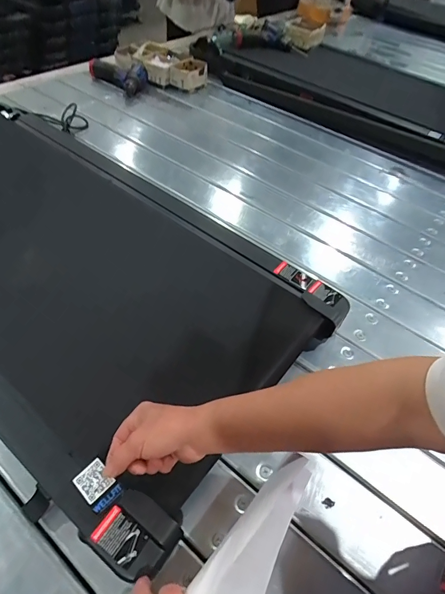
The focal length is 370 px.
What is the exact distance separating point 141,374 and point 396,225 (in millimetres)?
685

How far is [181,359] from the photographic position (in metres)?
0.715

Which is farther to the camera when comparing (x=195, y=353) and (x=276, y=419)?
(x=195, y=353)

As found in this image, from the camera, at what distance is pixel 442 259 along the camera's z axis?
825 mm

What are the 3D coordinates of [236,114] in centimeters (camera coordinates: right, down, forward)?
(5.0, -64.4, 129.7)

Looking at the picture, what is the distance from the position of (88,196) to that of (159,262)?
0.182m

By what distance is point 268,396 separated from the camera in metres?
0.339

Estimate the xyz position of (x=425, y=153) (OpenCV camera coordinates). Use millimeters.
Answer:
(607, -430, 1100)

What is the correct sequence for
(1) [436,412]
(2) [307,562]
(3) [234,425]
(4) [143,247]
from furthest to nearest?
(4) [143,247], (2) [307,562], (3) [234,425], (1) [436,412]

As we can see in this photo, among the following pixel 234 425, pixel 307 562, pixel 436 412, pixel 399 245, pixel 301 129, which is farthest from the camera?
pixel 301 129

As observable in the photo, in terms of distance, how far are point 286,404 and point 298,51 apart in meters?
1.581

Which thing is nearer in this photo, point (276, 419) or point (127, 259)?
point (276, 419)

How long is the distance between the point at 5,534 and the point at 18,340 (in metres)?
0.380

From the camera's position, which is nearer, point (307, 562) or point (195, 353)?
point (307, 562)

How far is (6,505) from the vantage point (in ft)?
1.474

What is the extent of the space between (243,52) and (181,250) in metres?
1.112

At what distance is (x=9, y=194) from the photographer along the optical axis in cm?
67.0

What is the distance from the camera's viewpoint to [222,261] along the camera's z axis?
2.163 feet

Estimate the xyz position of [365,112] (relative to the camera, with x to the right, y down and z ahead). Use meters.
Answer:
(0.456, -0.587, 1.175)

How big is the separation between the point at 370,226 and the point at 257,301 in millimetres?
424

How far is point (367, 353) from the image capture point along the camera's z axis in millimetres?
639

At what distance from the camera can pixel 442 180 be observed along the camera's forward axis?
106.1cm

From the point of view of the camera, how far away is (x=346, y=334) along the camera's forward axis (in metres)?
0.660
